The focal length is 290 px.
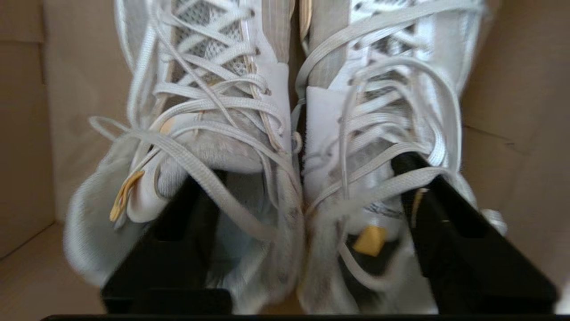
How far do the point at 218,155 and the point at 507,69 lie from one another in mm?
179

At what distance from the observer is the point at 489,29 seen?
19.2 centimetres

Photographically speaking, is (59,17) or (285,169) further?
(59,17)

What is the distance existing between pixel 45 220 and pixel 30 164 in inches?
2.02

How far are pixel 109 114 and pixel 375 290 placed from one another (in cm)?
21.3

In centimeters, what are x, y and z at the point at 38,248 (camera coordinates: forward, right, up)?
(21.7, -18.7, -6.6)

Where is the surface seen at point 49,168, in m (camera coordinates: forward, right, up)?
(0.228, -0.188, -0.006)

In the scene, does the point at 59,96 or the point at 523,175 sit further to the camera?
the point at 59,96

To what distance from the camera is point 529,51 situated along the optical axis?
160 mm

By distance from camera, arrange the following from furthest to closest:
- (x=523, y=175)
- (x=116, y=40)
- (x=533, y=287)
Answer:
(x=116, y=40) > (x=523, y=175) > (x=533, y=287)

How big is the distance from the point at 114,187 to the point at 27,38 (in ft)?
0.494

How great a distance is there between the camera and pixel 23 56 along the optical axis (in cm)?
19.1

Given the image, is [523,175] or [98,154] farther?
[98,154]

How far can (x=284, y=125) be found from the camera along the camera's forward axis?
0.139 m

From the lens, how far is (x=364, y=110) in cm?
14.1

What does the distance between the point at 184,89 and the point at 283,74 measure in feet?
0.165

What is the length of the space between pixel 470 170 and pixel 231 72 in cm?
16.4

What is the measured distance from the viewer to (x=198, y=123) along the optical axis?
12.3 centimetres

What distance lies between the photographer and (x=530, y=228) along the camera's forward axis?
14.6 cm

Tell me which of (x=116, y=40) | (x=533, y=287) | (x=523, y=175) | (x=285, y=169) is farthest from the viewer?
(x=116, y=40)

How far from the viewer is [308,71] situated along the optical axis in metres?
0.162

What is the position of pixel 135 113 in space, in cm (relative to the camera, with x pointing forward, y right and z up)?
(14.0, -7.3, 2.4)

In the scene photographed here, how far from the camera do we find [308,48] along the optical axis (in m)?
0.165
